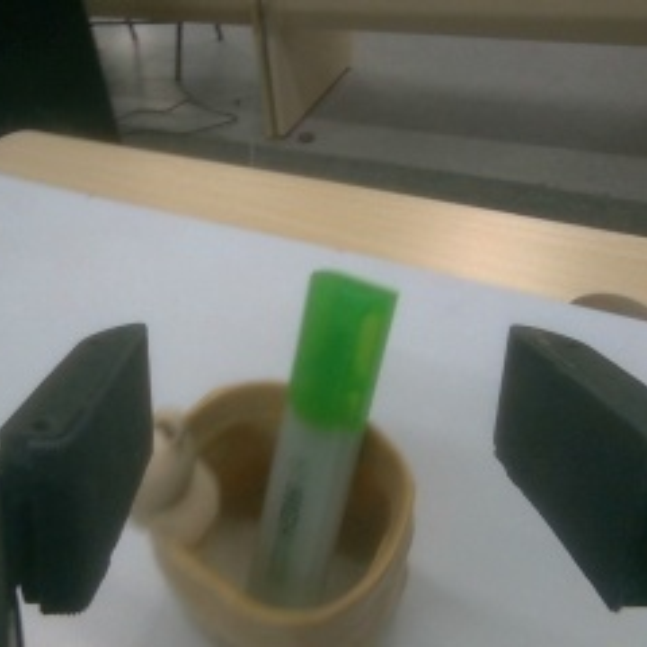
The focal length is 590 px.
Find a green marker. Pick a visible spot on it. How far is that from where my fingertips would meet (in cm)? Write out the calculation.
Where the fingertips would meet: pixel (317, 357), depth ~ 11.2 cm
Green marker: pixel (349, 308), depth ~ 15.1 cm
Ahead = object depth - fingertip depth = 15.1 - 11.2 = 3.9 cm
Right of the fingertips ~ 1.1 cm
Down from the fingertips ~ -1.0 cm
Distance = sqrt(ahead**2 + right**2 + down**2) = sqrt(3.9**2 + 1.1**2 + (-1.0)**2) = 4.2 cm
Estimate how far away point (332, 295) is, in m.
0.153
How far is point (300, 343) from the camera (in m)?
0.162
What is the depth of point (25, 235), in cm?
40.4
